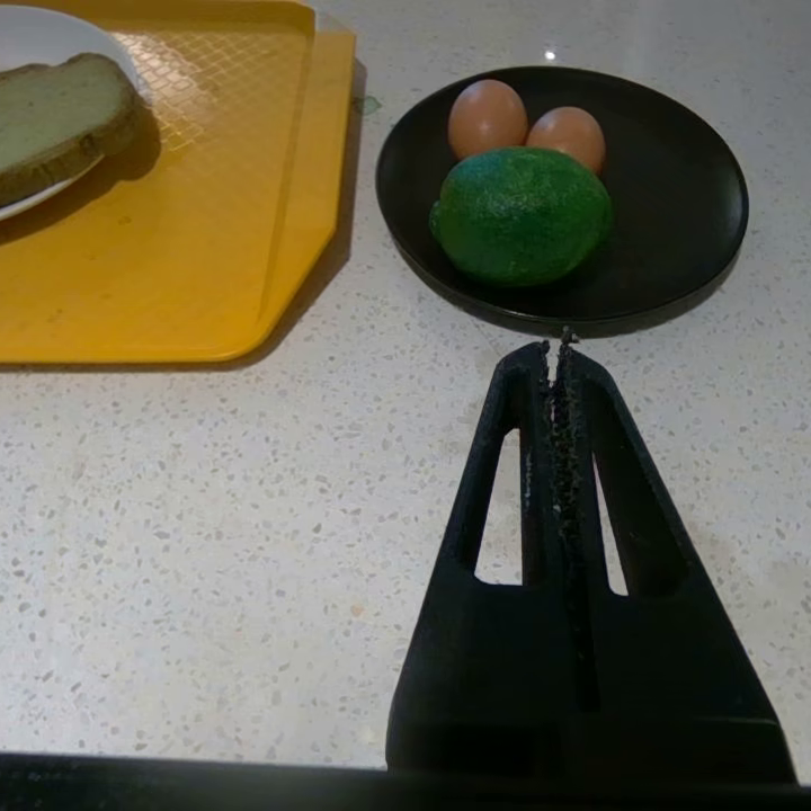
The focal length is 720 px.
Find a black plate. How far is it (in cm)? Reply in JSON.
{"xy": [674, 181], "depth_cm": 40.9}
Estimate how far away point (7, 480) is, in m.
0.305
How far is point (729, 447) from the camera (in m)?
0.331
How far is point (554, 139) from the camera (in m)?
0.372
